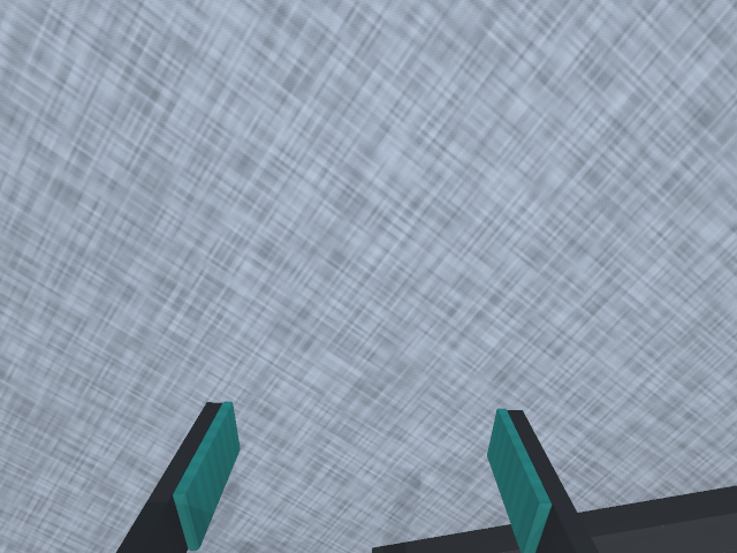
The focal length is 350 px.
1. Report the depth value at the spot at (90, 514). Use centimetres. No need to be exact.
Maybe 14 cm.
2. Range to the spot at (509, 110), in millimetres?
Around 105 mm.
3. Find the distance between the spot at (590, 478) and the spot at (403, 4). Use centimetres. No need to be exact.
18 cm or so.
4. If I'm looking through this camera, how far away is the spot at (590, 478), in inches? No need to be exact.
Its depth is about 6 in.
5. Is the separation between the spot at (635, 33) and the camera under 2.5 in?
nope
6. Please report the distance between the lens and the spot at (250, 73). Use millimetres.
102 mm.
